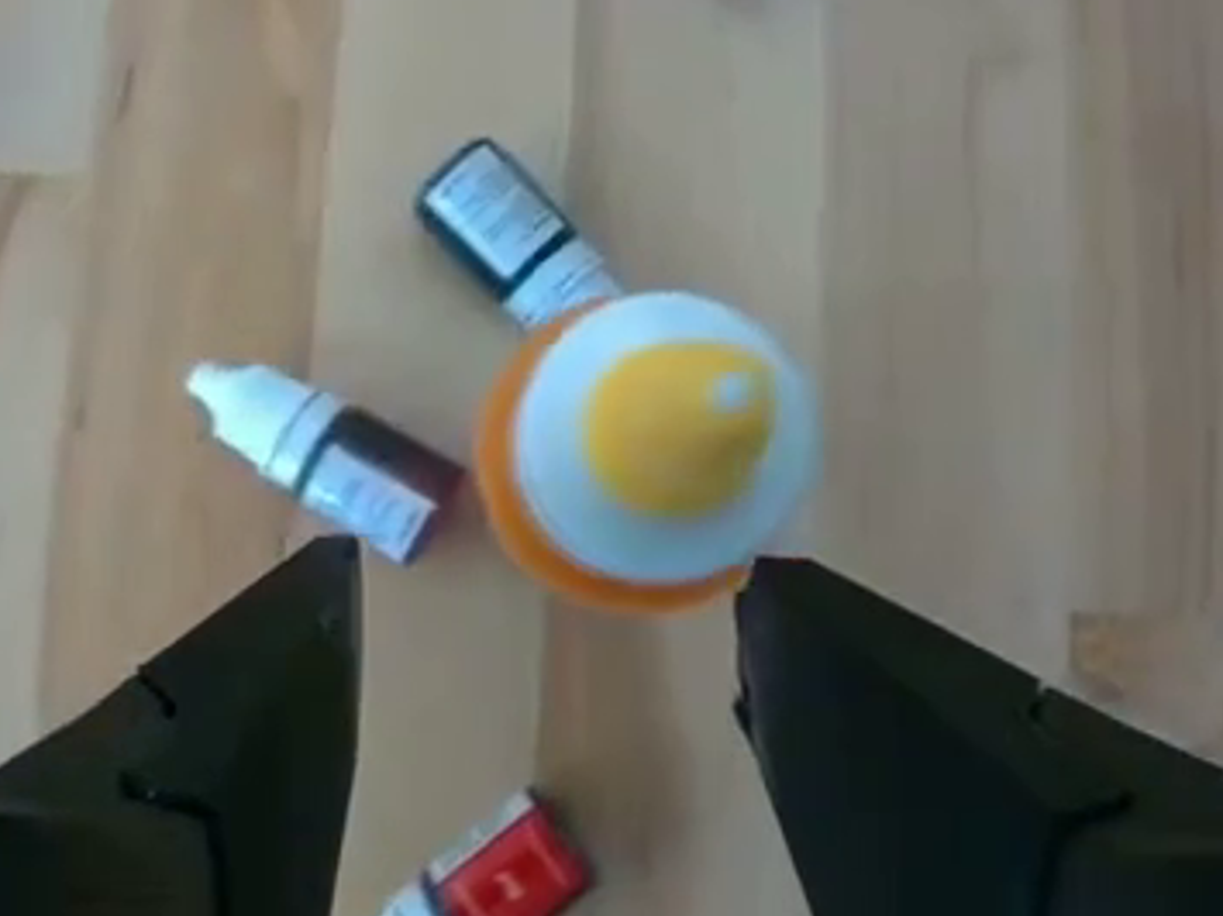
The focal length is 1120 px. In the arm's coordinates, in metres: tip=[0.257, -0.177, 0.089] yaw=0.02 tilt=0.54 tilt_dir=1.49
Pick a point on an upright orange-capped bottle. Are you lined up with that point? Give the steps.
Upright orange-capped bottle: at (652, 445)
Going straight down, the gripper lands at: (565, 591)
Offset right in the picture ≈ 0.005 m
Offset up in the picture ≈ 0.012 m
Picture right, in the arm's axes = (cos(yaw), sin(yaw)) = (cos(0.02), sin(0.02)) = (1.000, 0.020)
Picture up, in the arm's axes = (-sin(yaw), cos(yaw)) = (-0.020, 1.000)
Move = offset right × picture right + offset up × picture up = 0.005 × (1.000, 0.020) + 0.012 × (-0.020, 1.000) = (0.005, 0.012) m
Goal = tip + move = (0.257, -0.177) + (0.005, 0.012) = (0.262, -0.165) m
Length of the move = √(0.005² + 0.012²) = 0.013 m
Lined up (within 0.02 m)? 0.013 < 0.02, so yes
